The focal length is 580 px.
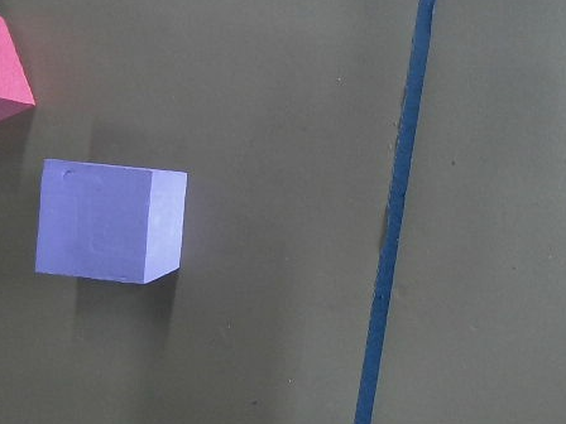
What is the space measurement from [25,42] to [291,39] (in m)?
0.168

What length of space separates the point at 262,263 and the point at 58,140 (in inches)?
5.89

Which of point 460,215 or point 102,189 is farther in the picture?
point 460,215

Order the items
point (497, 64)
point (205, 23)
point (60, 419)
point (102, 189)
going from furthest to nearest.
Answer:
point (60, 419) > point (205, 23) > point (497, 64) > point (102, 189)

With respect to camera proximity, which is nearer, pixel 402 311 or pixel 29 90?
pixel 402 311

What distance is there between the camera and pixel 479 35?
0.337 meters

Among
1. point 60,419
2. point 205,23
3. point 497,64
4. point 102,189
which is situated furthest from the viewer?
point 60,419

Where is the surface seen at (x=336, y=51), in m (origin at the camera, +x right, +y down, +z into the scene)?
(0.032, -0.097, 0.349)

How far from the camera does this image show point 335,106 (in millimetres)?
350

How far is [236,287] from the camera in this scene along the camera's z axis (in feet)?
1.193

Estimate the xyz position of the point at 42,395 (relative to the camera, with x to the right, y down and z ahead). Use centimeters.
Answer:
(-15.2, 11.6, 38.3)

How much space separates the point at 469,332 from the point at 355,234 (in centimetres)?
9.0

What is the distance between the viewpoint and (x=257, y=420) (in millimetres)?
366

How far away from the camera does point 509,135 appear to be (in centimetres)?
33.8

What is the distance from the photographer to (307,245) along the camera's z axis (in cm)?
35.7

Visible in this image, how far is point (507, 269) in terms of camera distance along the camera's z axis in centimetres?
34.2

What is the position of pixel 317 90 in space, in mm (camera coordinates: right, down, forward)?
(21, -74, 351)

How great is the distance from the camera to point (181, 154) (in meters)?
0.364

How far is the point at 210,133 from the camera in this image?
0.361 metres

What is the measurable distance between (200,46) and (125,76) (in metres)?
0.050

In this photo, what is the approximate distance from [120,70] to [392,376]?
252 mm

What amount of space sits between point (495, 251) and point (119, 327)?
23.6 cm
